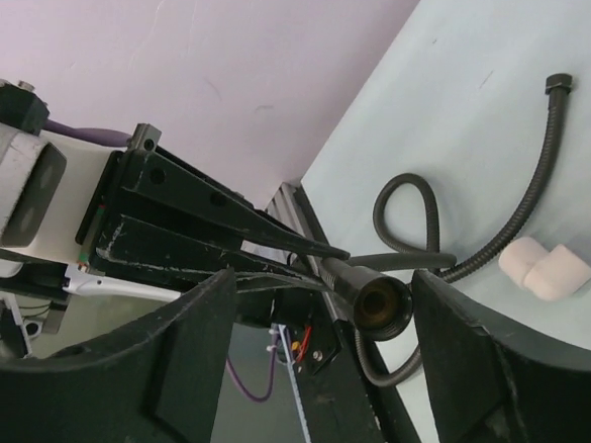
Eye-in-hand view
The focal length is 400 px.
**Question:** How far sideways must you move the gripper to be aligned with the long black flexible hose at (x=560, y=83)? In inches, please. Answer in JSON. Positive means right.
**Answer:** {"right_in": 8.7}

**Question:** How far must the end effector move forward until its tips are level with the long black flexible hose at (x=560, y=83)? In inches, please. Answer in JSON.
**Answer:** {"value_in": 10.3}

